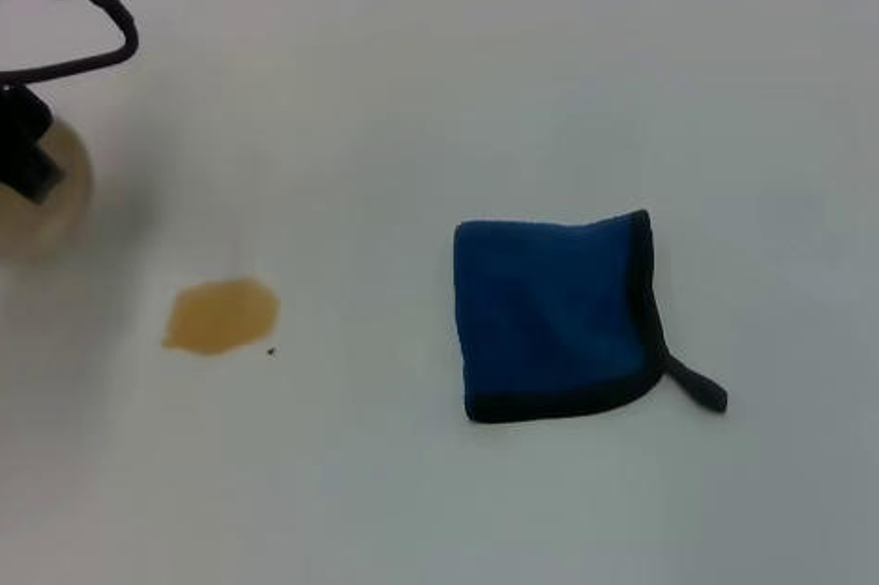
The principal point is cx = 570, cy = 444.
Input: In cm, what is the displacement from the camera's optical center to the blue rag? Use the axes x right, y down, z forward.
Output: (-0.7, -6.3, 58.1)
Input: Give me the signed offset of the stain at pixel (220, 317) from the camera along each of the axes x right, y down, z forward, in cm.
Output: (-18.6, -6.7, 60.8)
